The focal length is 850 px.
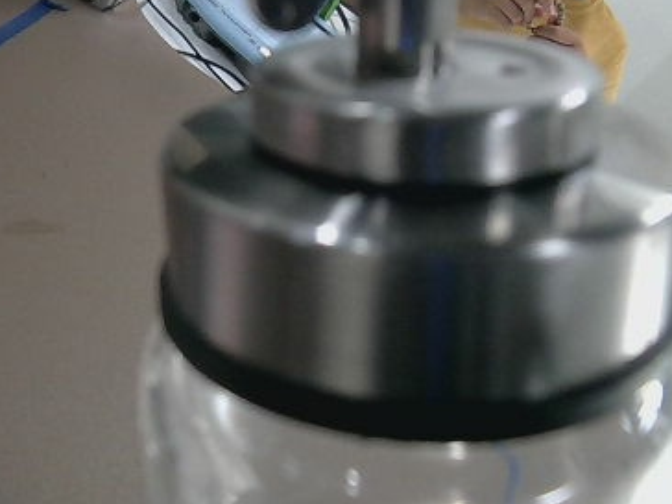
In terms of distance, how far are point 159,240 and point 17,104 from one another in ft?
0.359

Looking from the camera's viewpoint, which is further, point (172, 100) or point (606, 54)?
point (606, 54)

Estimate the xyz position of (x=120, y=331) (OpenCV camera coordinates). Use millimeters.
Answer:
(-100, 37, 396)

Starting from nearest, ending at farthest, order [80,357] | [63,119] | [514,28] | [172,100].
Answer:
[80,357] → [63,119] → [172,100] → [514,28]

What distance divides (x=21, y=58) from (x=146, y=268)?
161 mm

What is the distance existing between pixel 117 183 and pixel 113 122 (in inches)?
2.20

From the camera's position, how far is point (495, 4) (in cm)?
116.2

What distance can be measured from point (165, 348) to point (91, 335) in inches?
1.82

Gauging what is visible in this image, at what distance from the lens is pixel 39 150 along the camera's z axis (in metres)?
0.448

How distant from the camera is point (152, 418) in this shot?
1.161 ft

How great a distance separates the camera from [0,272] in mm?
375

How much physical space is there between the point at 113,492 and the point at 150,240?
15.7cm

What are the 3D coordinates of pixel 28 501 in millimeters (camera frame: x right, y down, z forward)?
(-112, 91, 310)

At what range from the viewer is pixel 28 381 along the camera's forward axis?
0.345m

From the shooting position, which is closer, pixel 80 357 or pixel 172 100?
pixel 80 357

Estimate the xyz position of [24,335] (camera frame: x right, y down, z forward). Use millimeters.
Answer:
(-132, 35, 360)

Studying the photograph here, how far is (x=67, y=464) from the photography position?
13.00 inches

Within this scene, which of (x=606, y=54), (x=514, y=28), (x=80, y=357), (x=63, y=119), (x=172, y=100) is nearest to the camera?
(x=80, y=357)

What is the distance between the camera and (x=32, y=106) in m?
0.469

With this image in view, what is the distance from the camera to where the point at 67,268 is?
0.403 m

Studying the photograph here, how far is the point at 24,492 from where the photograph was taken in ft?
1.021

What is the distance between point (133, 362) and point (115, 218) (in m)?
0.095

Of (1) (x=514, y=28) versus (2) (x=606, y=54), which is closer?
(1) (x=514, y=28)
